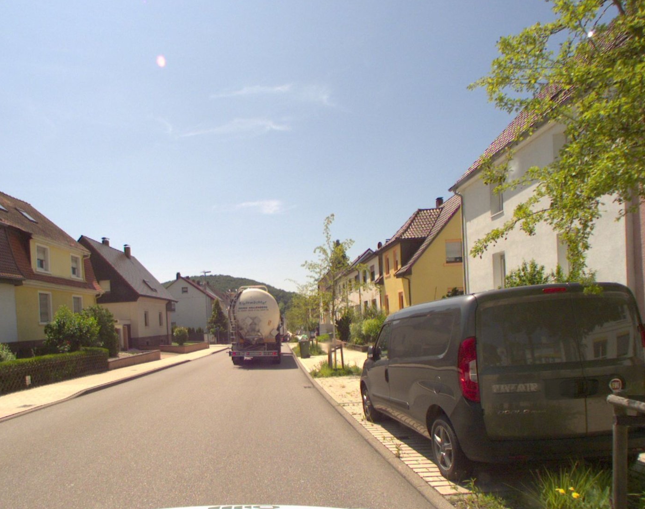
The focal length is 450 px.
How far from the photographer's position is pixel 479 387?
4251 millimetres

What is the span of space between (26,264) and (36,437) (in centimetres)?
1692

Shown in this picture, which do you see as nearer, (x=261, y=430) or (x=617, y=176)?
(x=617, y=176)

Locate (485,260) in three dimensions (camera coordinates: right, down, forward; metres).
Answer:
(5.90, 0.38, 18.77)

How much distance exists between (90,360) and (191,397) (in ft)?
28.6

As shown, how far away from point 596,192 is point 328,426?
5.32 meters

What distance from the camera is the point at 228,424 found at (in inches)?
284

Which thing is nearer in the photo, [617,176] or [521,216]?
[617,176]

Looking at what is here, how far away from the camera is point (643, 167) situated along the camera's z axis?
3.05 meters

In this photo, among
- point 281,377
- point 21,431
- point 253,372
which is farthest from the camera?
point 253,372

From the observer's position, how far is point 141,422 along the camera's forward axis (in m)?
7.44

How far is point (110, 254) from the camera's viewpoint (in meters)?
38.0

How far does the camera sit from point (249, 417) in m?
7.89

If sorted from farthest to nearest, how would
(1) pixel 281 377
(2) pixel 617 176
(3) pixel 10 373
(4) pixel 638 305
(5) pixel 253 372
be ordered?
1. (5) pixel 253 372
2. (1) pixel 281 377
3. (3) pixel 10 373
4. (4) pixel 638 305
5. (2) pixel 617 176

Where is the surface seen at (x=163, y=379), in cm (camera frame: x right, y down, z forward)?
(-596, 454, 1566)

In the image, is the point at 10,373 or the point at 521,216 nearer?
the point at 521,216

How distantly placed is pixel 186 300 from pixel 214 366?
1962 inches

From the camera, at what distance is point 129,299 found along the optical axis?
3458cm

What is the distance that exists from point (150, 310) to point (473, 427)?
1478 inches

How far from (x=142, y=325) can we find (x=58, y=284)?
14.1m

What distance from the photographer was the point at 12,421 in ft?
24.0

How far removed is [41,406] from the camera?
8964mm

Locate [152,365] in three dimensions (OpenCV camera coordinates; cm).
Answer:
(-855, 542, 2110)
